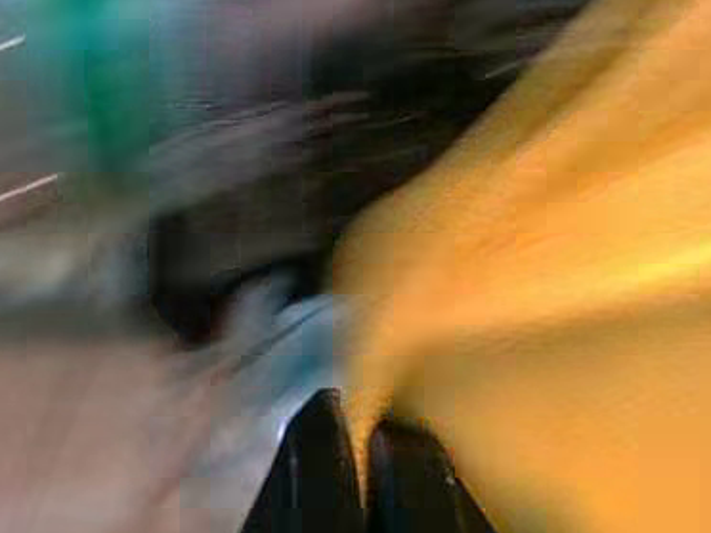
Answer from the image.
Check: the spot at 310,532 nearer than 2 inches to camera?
No.
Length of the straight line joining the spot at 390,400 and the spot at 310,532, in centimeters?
Approx. 2.2 centimeters.
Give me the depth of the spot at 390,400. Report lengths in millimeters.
Approx. 91 millimeters.
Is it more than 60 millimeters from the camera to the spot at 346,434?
Yes.
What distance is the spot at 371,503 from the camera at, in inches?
Approx. 3.1 inches.
